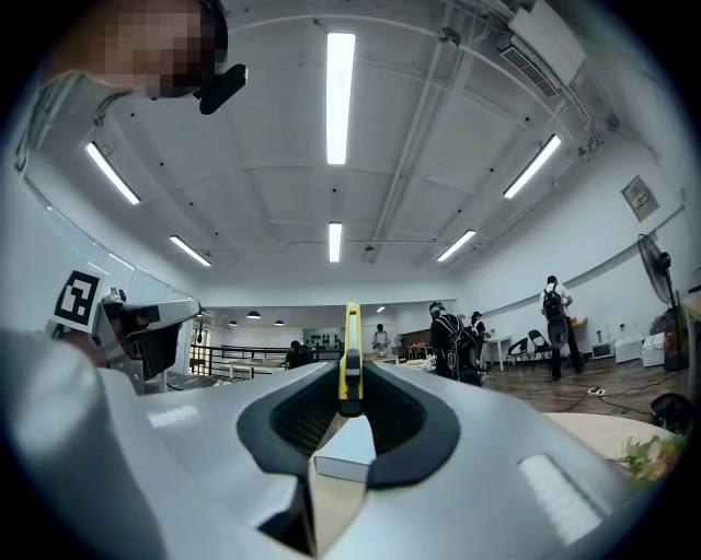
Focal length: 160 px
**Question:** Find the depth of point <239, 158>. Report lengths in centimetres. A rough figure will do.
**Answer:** The z-distance from the camera to point <239, 158> is 199cm.

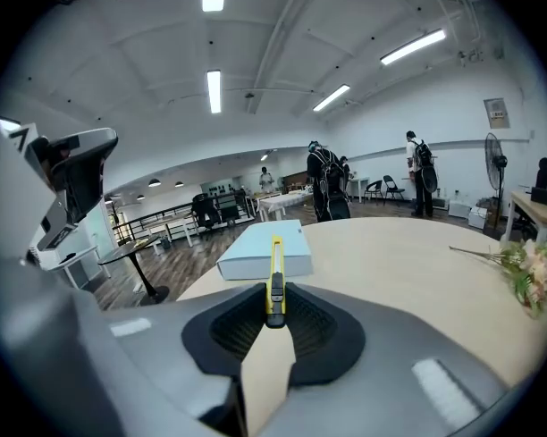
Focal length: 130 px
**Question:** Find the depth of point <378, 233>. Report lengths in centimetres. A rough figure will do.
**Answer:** The z-distance from the camera to point <378, 233> is 42cm.

